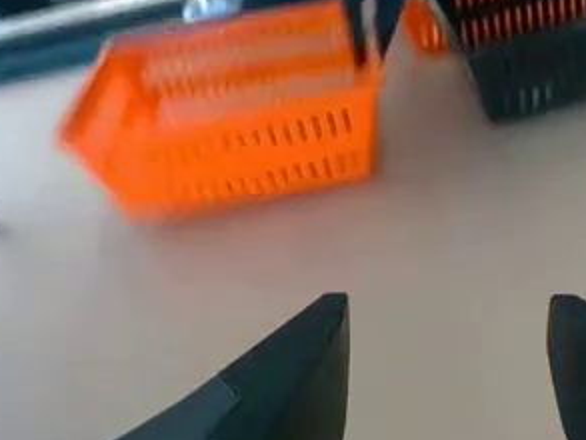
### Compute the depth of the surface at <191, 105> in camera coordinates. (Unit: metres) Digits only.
0.415

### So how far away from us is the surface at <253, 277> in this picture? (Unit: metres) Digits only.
0.304

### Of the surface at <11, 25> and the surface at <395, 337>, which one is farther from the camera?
surface at <11, 25>

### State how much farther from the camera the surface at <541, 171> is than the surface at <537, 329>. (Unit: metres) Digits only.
0.067

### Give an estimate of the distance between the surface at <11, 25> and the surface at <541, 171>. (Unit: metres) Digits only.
0.587

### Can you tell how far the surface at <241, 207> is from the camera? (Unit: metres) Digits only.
0.350

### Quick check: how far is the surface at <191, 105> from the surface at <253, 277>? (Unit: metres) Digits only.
0.154

